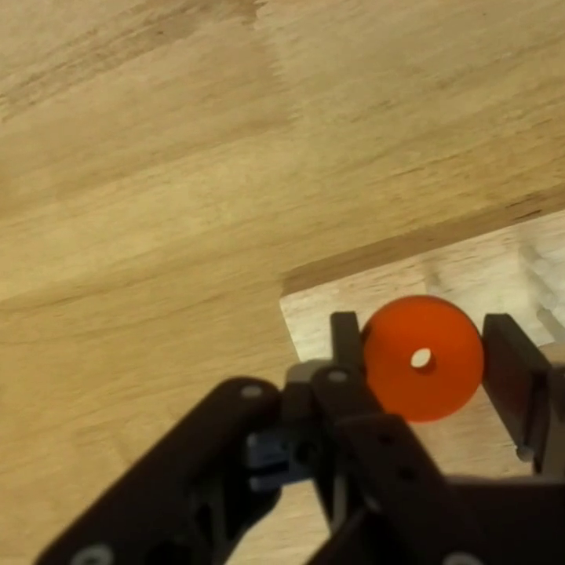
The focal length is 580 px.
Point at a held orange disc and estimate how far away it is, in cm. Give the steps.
Location: (453, 362)
Opposite edges: (418, 295), (428, 421)
Apparent size = sqrt((428 - 418)**2 + (421 - 295)**2) = 126 px
True size ~ 3.6 cm
Depth = focal length * true size / apparent size = 580 * 3.6 / 126 = 16.6 cm
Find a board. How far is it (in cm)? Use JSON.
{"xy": [479, 271], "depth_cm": 24.4}
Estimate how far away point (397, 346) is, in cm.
16.3
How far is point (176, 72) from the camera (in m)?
0.25
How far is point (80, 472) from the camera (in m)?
0.31
